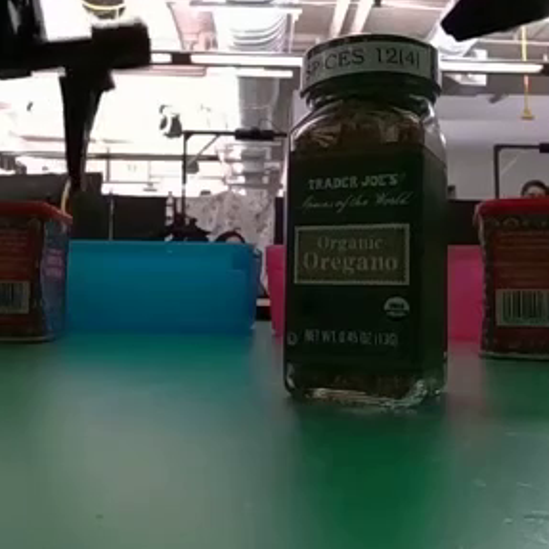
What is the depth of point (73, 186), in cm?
38.8
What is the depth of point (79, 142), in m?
0.382
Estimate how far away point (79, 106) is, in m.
0.376
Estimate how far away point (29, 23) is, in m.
0.354
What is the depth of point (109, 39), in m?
0.361
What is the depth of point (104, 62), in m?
0.361
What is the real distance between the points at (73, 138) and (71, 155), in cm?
1.1
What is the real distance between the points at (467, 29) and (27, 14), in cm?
30.6
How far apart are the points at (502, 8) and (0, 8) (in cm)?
30.4
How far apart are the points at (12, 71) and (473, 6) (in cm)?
30.2
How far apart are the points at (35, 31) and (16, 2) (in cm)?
4.6
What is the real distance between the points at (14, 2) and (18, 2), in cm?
0.2
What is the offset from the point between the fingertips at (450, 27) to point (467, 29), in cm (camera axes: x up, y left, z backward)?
0.2, -1.5, -0.9
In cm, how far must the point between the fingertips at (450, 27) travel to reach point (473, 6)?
3.4
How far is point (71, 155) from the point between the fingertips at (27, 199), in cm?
4.1
